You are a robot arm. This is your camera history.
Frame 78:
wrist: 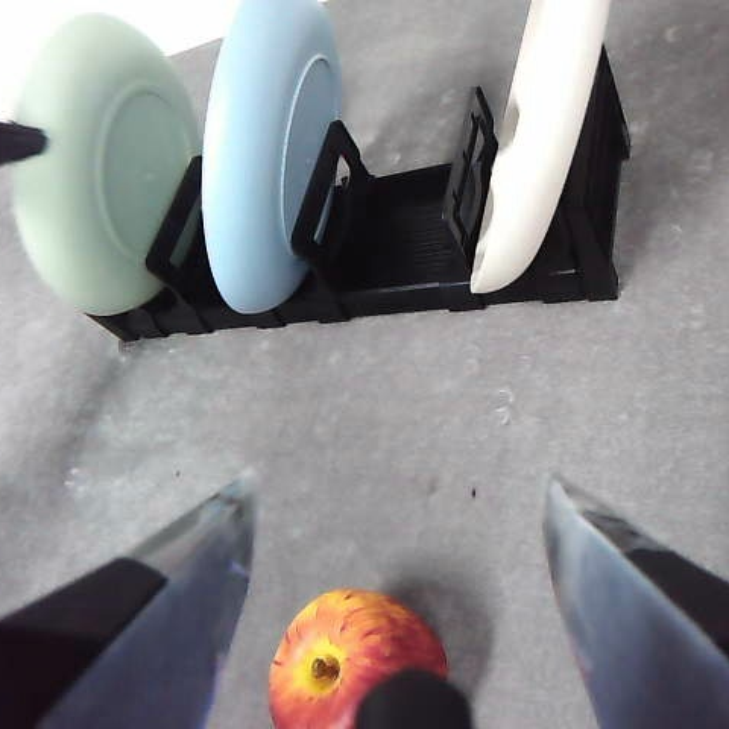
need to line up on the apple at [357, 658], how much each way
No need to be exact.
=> 2 cm to the left, 13 cm down.
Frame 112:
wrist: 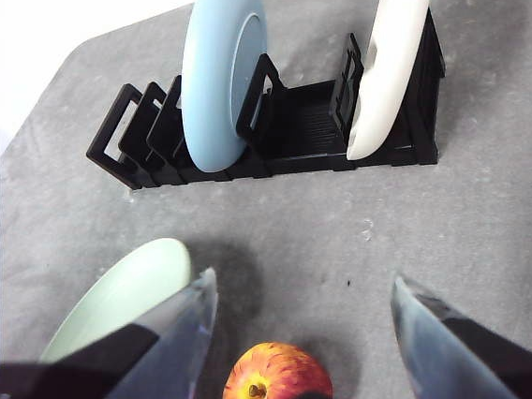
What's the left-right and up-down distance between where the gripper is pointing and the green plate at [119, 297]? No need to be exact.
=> 19 cm to the left, 17 cm down.
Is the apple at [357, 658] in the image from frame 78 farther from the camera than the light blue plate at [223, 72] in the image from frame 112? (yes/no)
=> No.
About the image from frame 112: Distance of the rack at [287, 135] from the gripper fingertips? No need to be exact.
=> About 36 cm.
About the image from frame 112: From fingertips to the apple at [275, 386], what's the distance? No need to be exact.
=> About 17 cm.
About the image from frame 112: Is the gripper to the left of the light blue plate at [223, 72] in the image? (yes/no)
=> No.
